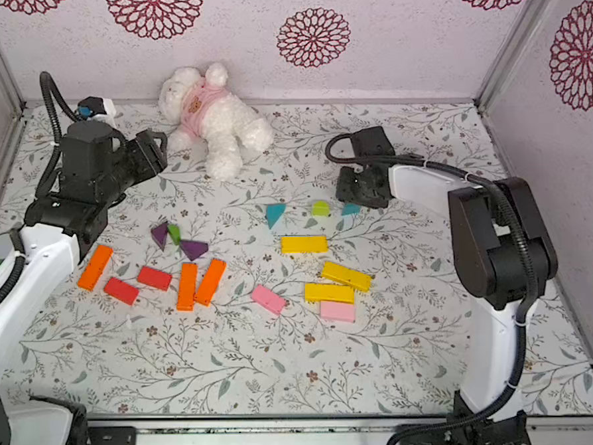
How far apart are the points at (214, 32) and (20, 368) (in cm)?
77.4
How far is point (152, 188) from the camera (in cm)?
107.5
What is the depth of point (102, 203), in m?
0.630
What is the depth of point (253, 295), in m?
0.919
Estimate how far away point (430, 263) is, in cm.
96.2
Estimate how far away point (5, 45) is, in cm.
114.2
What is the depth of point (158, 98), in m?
1.181
